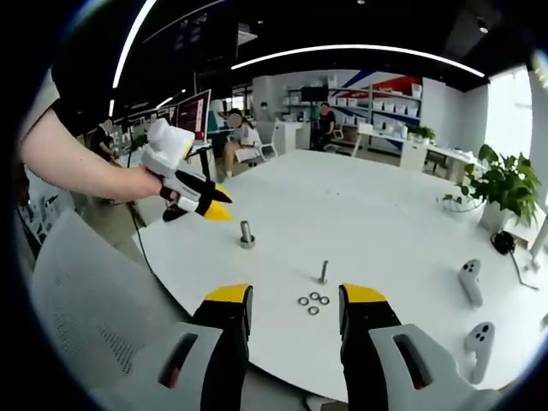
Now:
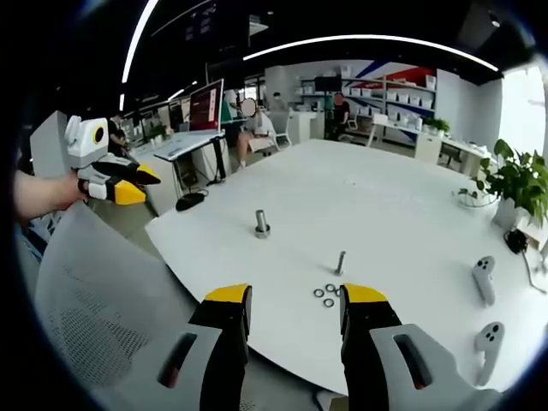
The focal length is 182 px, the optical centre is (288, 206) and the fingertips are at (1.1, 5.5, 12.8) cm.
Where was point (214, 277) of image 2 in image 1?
[201, 287]
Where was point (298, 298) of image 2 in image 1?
[284, 306]
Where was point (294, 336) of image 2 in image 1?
[282, 343]
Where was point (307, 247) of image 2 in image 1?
[292, 256]
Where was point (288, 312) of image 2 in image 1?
[274, 320]
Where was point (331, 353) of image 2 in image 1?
[319, 359]
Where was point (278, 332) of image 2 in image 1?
[266, 340]
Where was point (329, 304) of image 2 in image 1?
[314, 311]
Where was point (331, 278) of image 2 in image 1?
[315, 287]
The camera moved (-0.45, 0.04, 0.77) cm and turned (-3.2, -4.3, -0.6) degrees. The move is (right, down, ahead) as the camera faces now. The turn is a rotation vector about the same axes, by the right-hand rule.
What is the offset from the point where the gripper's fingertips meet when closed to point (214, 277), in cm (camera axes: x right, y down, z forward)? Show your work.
Same point in image 1: (201, 287)
Lens distortion: too large to triangulate
Depth by eye ≈ 31.7 cm
Right of the camera ≈ -14.5 cm
Down from the camera ≈ 14.0 cm
Offset = (right, down, depth) - fingertips = (-14.5, 14.0, 31.7) - (1.1, 5.5, 12.8) = (-15.6, 8.5, 18.9) cm
If I closed now, would that point be between the fingertips? no
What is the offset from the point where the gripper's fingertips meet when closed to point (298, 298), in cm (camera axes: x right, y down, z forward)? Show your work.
Same point in image 1: (284, 306)
Lens distortion: too large to triangulate
Depth by eye ≈ 27.9 cm
Right of the camera ≈ 1.7 cm
Down from the camera ≈ 15.5 cm
Offset = (right, down, depth) - fingertips = (1.7, 15.5, 27.9) - (1.1, 5.5, 12.8) = (0.6, 10.0, 15.1) cm
If I closed now, would that point be between the fingertips? no
